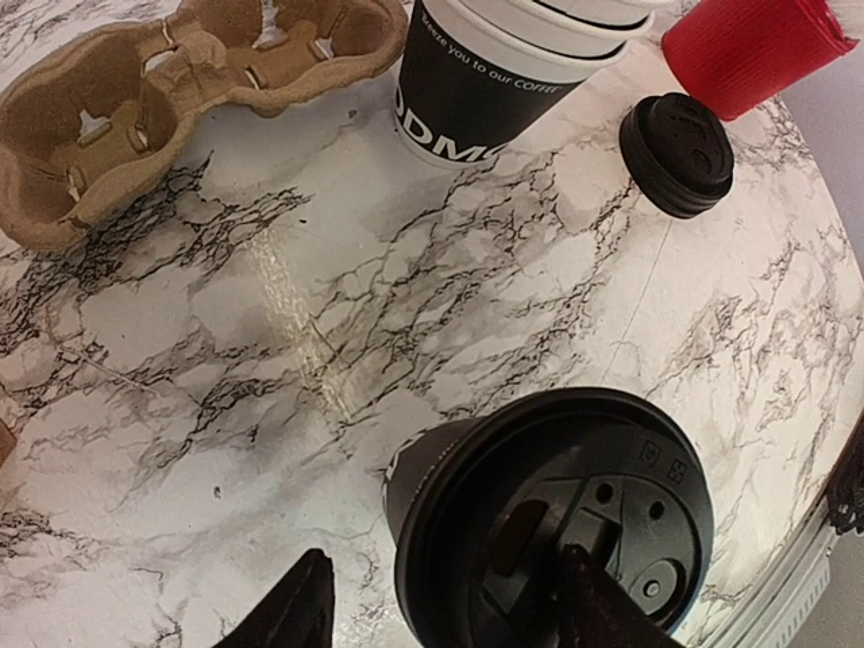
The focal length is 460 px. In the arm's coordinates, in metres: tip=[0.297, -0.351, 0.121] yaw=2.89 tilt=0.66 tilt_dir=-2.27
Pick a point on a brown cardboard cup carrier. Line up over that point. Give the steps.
Brown cardboard cup carrier: at (145, 80)
Going straight down, the gripper lands at: (444, 570)
Error right in the picture ~ -0.114 m
Error up in the picture ~ 0.176 m
Picture right, in the arm's axes = (cos(yaw), sin(yaw)) = (cos(2.89), sin(2.89)) = (-0.969, 0.249)
Picture up, in the arm's axes = (-sin(yaw), cos(yaw)) = (-0.249, -0.969)
Move = error right * picture right + error up * picture up = -0.114 * (-0.969, 0.249) + 0.176 * (-0.249, -0.969) = (0.067, -0.199) m
New position = tip + move = (0.297, -0.351) + (0.067, -0.199) = (0.364, -0.550) m
Length of the move = sqrt(0.067**2 + (-0.199)**2) = 0.210 m
Lined up already (within 0.02 m)? 0.210 >= 0.02, so no
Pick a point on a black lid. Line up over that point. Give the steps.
Black lid: at (677, 149)
Going straight down, the gripper lands at: (444, 570)
Error right in the picture ~ 0.185 m
Error up in the picture ~ 0.190 m
Picture right, in the arm's axes = (cos(yaw), sin(yaw)) = (cos(2.89), sin(2.89)) = (-0.969, 0.249)
Picture up, in the arm's axes = (-sin(yaw), cos(yaw)) = (-0.249, -0.969)
Move = error right * picture right + error up * picture up = 0.185 * (-0.969, 0.249) + 0.190 * (-0.249, -0.969) = (-0.227, -0.138) m
New position = tip + move = (0.297, -0.351) + (-0.227, -0.138) = (0.070, -0.489) m
Length of the move = sqrt((-0.227)**2 + (-0.138)**2) = 0.266 m
Lined up already (within 0.02 m)? 0.266 >= 0.02, so no
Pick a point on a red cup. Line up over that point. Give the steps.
Red cup: at (736, 53)
Going straight down, the gripper lands at: (444, 570)
Error right in the picture ~ 0.268 m
Error up in the picture ~ 0.297 m
Picture right, in the arm's axes = (cos(yaw), sin(yaw)) = (cos(2.89), sin(2.89)) = (-0.969, 0.249)
Picture up, in the arm's axes = (-sin(yaw), cos(yaw)) = (-0.249, -0.969)
Move = error right * picture right + error up * picture up = 0.268 * (-0.969, 0.249) + 0.297 * (-0.249, -0.969) = (-0.334, -0.221) m
New position = tip + move = (0.297, -0.351) + (-0.334, -0.221) = (-0.037, -0.572) m
Length of the move = sqrt((-0.334)**2 + (-0.221)**2) = 0.400 m
Lined up already (within 0.02 m)? 0.400 >= 0.02, so no
